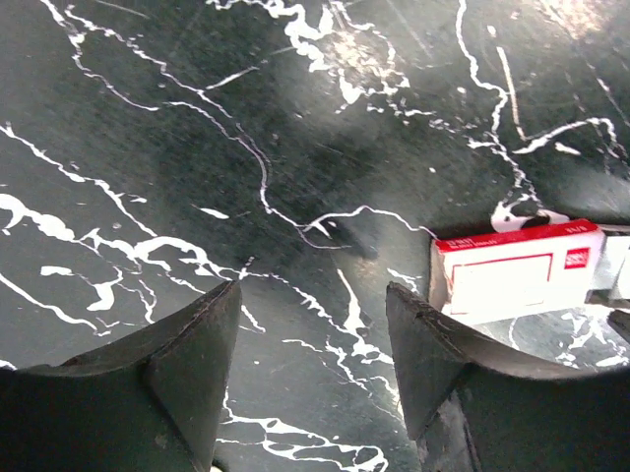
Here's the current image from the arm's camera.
(1) Roughly how long would you say the box is? A rough figure will do.
Solution: Approximately 7 centimetres
(2) In this picture, how far from the camera is the box? A rough figure will do.
Solution: Approximately 16 centimetres
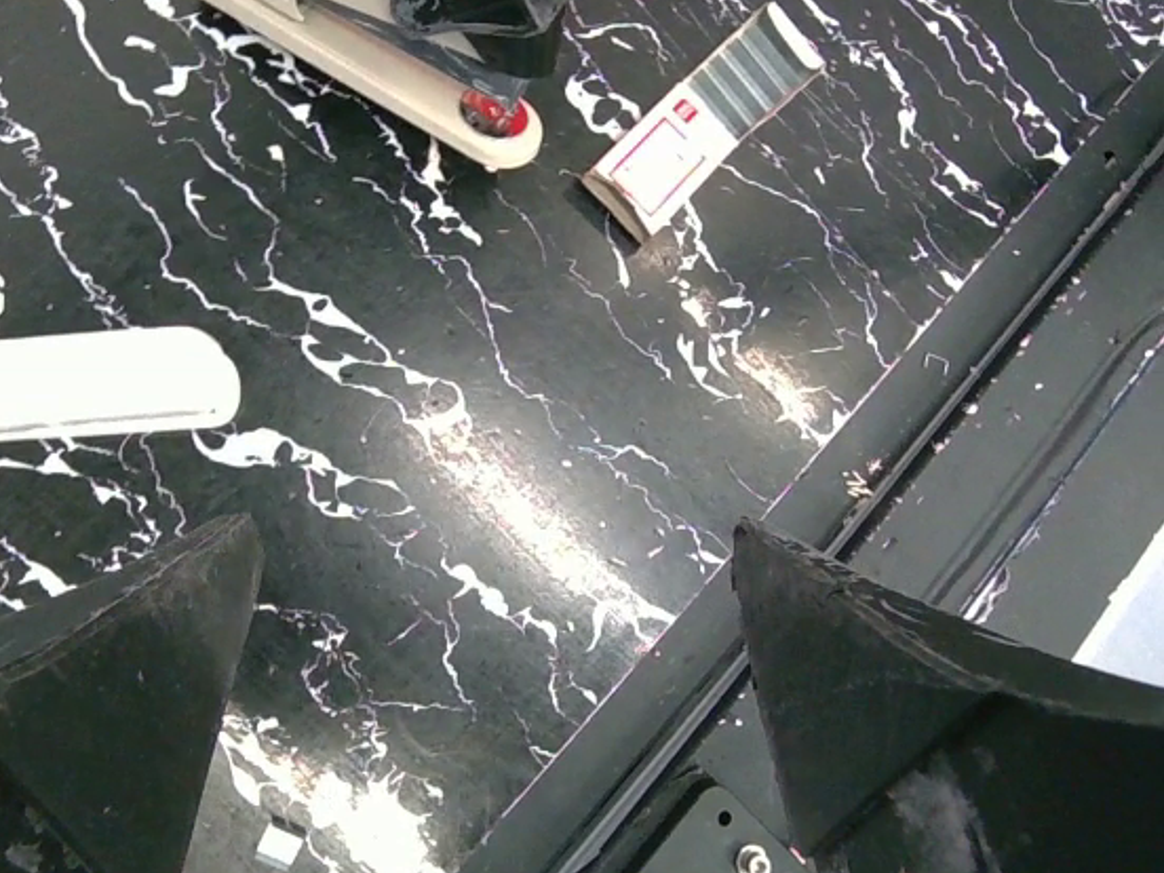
(3) In this picture, how far from the camera is the small red-and-white box? A rough figure will do.
Solution: Approximately 36 centimetres
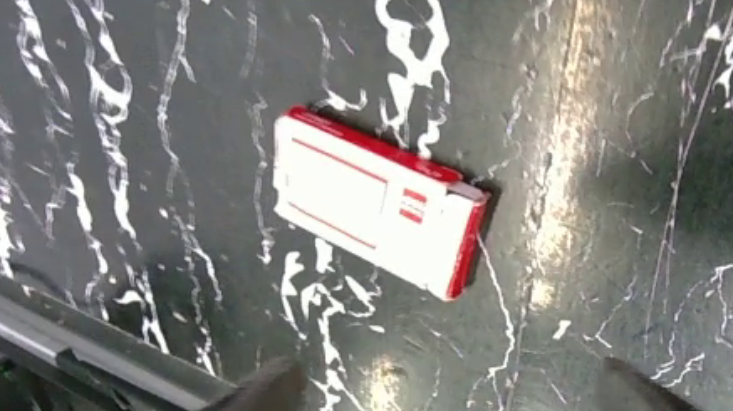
(4) In this picture, how far from the camera is the small flat red-and-white cardboard box? A rough figure will do.
Solution: Approximately 22 centimetres
